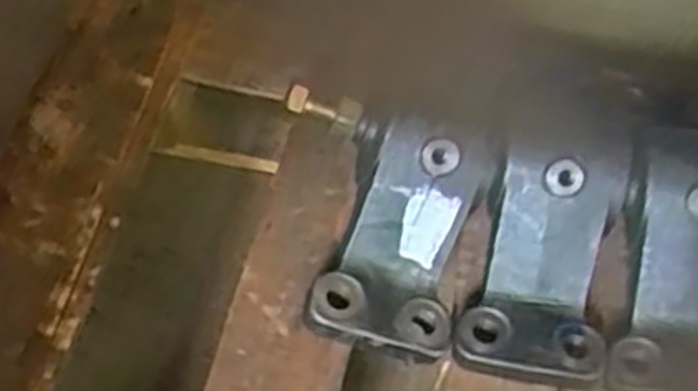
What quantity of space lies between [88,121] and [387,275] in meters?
0.21

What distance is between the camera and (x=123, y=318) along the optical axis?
69.7 cm

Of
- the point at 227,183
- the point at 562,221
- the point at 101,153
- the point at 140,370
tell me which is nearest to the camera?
the point at 562,221

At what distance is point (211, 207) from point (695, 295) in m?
0.36

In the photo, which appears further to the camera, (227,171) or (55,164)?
(227,171)

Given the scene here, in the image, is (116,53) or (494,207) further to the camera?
(116,53)

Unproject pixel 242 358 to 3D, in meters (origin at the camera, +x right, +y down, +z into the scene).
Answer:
(-0.058, 0.089, 0.534)

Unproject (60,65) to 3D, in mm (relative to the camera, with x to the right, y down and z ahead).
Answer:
(-187, -84, 634)

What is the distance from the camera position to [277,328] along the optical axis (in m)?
0.55

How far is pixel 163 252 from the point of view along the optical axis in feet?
2.35

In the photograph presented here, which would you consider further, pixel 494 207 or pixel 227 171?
pixel 227 171

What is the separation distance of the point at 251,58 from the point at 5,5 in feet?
0.99

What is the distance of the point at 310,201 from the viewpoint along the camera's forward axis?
0.60 meters

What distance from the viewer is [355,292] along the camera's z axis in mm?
547

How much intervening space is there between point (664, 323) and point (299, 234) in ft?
0.71

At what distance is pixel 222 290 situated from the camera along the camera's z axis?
693 mm

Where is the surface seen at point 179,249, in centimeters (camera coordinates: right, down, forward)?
(-12.3, 3.9, 71.4)

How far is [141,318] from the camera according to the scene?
27.38 inches

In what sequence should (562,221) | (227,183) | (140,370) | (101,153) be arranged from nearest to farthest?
1. (562,221)
2. (101,153)
3. (140,370)
4. (227,183)

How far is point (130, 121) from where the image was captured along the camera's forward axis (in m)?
0.61

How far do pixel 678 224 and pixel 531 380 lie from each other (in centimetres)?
11.9

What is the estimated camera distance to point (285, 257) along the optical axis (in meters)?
0.58

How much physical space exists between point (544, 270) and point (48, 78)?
335 millimetres
